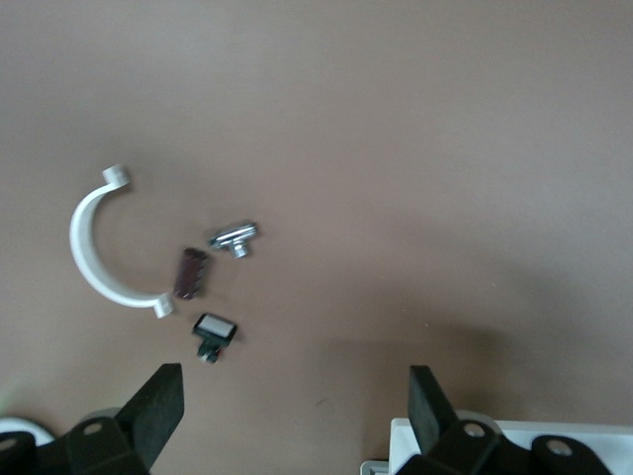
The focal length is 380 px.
Say the depth of the small switch at (213,330). Answer in m. Use a full sentence.

The estimated depth of the small switch at (213,330) from the camera is 0.492 m.

Could you figure out which of the point at (127,353) and the point at (264,179) is farther away? Use a full sentence.

Of the pair the point at (127,353) and the point at (264,179), the one farther out is the point at (127,353).

which is deeper the point at (553,301) or the point at (9,309)
Use a full sentence.

Between the point at (553,301) and the point at (9,309), the object deeper in the scene is the point at (9,309).

Is the separation between the white curved clip at (83,247) and the camera under 0.3 m? (yes/no)

no

